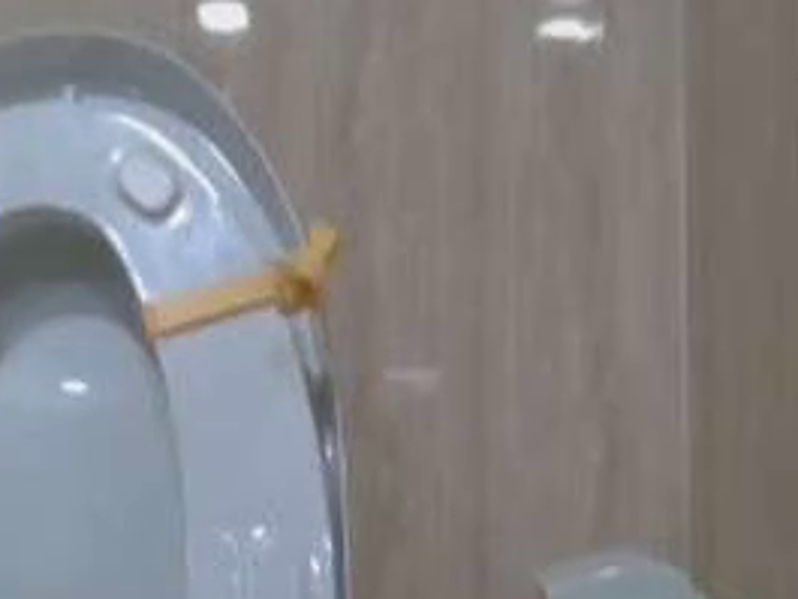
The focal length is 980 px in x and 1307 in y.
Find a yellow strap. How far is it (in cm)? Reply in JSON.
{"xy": [290, 284], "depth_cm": 58.2}
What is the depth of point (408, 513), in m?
0.866
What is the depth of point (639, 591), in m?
0.761
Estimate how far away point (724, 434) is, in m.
0.786
